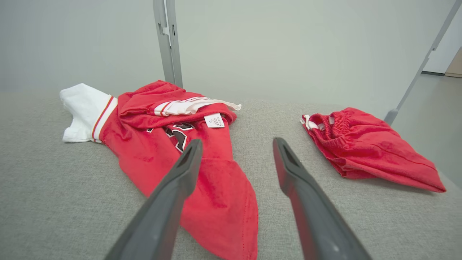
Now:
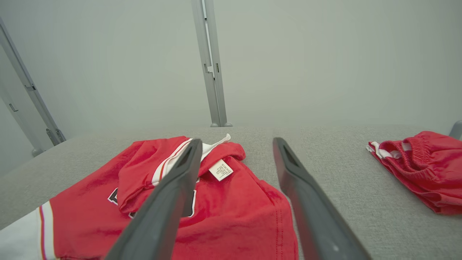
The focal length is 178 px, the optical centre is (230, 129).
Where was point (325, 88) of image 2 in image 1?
[281, 65]
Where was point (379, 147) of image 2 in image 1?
[309, 119]
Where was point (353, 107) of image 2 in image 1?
[304, 87]
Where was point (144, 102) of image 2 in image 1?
[88, 61]
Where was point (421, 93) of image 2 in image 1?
[364, 80]
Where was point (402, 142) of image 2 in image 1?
[330, 116]
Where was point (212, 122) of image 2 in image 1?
hidden
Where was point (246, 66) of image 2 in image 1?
[205, 32]
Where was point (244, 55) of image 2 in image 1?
[203, 19]
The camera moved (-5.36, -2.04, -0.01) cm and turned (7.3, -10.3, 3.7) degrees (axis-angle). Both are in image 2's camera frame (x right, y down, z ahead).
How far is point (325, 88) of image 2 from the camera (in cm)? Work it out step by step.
Same point in image 1: (281, 65)
Lens distortion: small
Corrected for the turn = (281, 65) rotated by (-7.3, 10.3, -3.7) degrees = (311, 82)
Disparity in x = 311 − 325 = -14 px
Pixels from centre = 311 − 230 = 81 px
Depth = (focal length × move right − pixels from centre × move ahead) / disparity = (178 × (-5.36) − 81 × (-0.01)) / (-14) = (-954.08 − (-0.81)) / (-14) = -953.27 / (-14) = 68.1 cm
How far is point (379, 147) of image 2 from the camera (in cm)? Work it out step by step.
Same point in image 1: (309, 119)
Lens distortion: too large to triangulate
Depth by eye ≈ 30.0 cm
